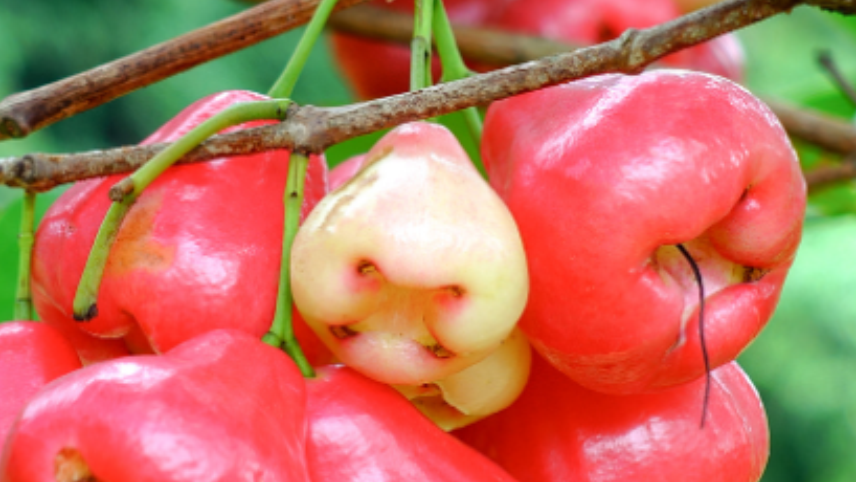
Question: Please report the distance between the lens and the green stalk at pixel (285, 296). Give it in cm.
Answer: 28.0

